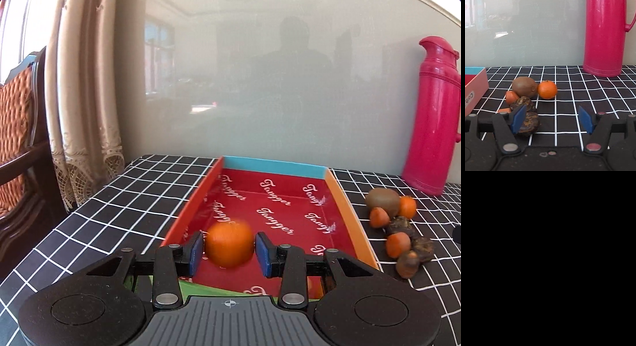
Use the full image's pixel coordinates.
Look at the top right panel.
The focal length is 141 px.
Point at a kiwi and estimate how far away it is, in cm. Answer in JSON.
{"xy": [523, 87], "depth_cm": 28.5}
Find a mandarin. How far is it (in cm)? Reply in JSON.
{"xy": [547, 90], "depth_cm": 29.1}
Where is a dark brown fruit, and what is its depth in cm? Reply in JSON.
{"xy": [529, 123], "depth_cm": 19.9}
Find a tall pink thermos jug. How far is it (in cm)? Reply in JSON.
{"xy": [607, 21], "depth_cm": 35.8}
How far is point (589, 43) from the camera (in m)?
0.413
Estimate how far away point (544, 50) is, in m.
0.511
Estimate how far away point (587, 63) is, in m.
0.436
